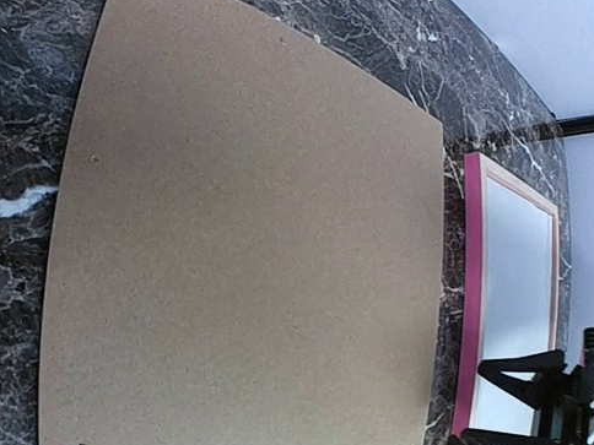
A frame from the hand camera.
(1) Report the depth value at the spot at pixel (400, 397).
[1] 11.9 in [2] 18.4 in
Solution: 1
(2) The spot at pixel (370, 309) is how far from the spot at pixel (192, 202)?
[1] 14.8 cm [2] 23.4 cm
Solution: 1
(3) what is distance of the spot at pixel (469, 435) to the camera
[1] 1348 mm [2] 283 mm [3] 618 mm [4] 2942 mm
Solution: 2
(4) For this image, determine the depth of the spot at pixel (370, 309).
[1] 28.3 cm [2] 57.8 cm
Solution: 1
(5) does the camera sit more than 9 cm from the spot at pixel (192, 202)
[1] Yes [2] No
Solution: 1
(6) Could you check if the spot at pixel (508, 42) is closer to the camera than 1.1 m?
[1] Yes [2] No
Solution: 1
